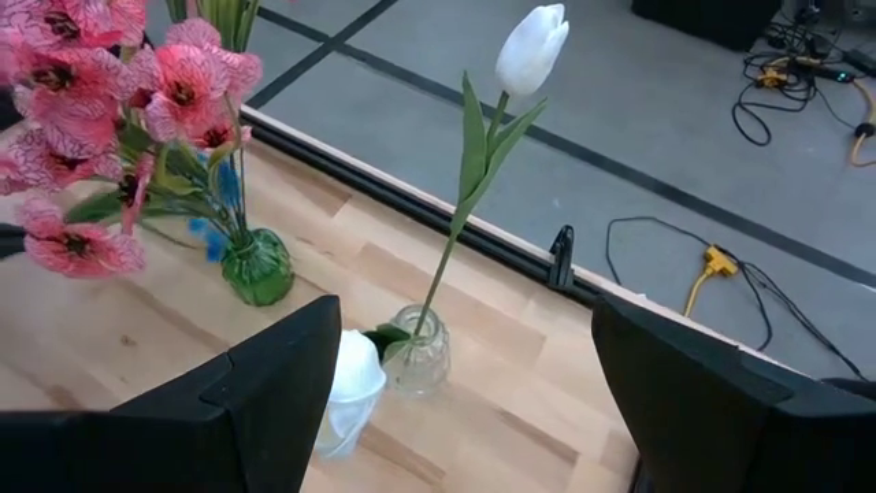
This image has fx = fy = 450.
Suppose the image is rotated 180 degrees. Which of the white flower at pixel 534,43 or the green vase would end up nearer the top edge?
the green vase
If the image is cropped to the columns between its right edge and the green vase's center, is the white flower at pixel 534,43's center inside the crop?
yes
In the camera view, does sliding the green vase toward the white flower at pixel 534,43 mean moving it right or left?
right
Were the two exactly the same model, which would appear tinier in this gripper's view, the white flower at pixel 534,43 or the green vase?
the green vase
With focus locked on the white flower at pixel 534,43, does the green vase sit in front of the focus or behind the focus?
behind the focus
